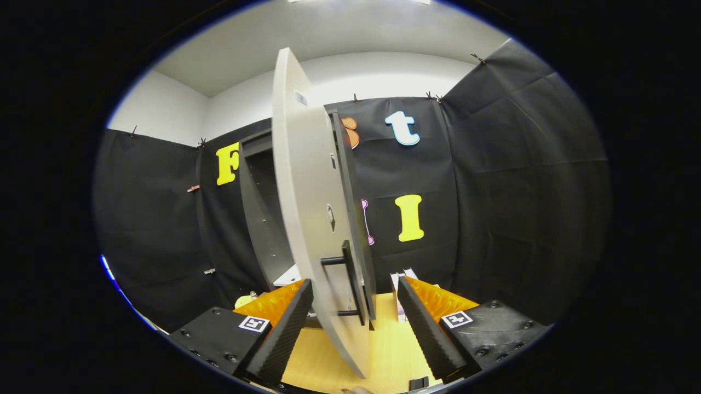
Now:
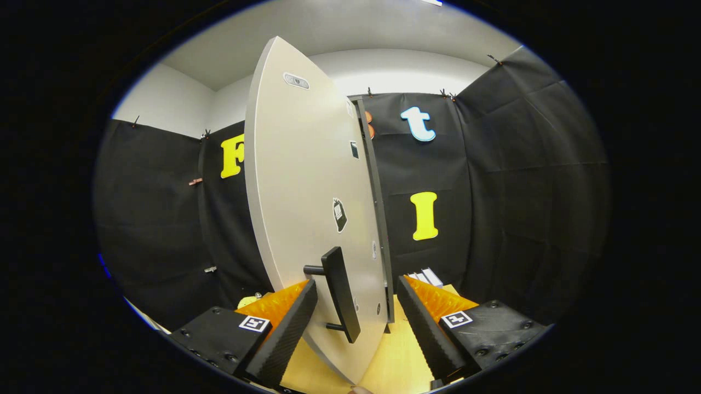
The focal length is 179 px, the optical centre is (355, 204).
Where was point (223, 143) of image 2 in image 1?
[218, 151]
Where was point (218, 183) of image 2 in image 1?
[214, 190]
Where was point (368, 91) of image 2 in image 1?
[354, 97]
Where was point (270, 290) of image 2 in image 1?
[266, 290]
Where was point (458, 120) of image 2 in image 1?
[444, 122]
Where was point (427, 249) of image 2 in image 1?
[414, 250]
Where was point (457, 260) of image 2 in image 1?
[445, 261]
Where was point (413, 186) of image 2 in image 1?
[399, 189]
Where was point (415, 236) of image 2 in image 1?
[401, 237]
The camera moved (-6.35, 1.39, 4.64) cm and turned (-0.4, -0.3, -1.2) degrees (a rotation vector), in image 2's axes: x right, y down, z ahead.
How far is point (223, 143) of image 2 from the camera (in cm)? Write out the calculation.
In image 1: (218, 151)
Lens distortion: too large to triangulate
Depth by eye ≈ 84.0 cm
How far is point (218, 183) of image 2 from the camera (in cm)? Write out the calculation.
In image 1: (214, 190)
Lens distortion: too large to triangulate
Depth by eye ≈ 85.2 cm
